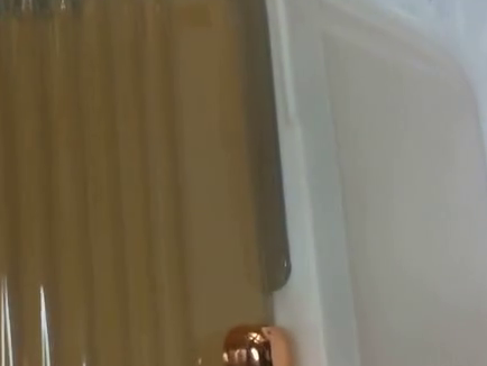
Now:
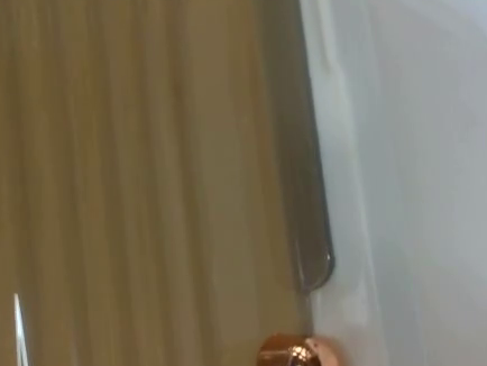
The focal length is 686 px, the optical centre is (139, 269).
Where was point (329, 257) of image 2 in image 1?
[286, 265]
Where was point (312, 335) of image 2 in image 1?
[269, 325]
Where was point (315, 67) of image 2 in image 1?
[280, 118]
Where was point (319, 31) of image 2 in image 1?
[284, 90]
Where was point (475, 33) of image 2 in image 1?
[454, 73]
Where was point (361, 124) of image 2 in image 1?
[313, 163]
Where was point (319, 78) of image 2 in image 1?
[283, 126]
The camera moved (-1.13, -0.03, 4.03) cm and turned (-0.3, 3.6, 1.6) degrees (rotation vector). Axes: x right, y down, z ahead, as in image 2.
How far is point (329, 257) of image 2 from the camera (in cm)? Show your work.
In image 1: (286, 265)
Lens distortion: small
With the camera's turn undone = (286, 265) rotated by (0.3, -3.6, -1.6) degrees = (241, 258)
Shift in x = 241 − 329 = -88 px
Pixels from centre = 241 − 139 = 102 px
Depth = (focal length × move right − pixels from centre × move ahead) / shift = (686 × (-1.13) − 102 × 4.03) / (-88) = (-775.18 − 411.06) / (-88) = -1186.24 / (-88) = 13.5 cm
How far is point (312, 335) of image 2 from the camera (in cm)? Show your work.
In image 1: (269, 325)
Lens distortion: small
With the camera's turn undone = (269, 325) rotated by (0.3, -3.6, -1.6) degrees = (226, 318)
Shift in x = 226 − 312 = -86 px
Pixels from centre = 226 − 139 = 87 px
Depth = (focal length × move right − pixels from centre × move ahead) / shift = (686 × (-1.13) − 87 × 4.03) / (-86) = (-775.18 − 350.61) / (-86) = -1125.79 / (-86) = 13.1 cm
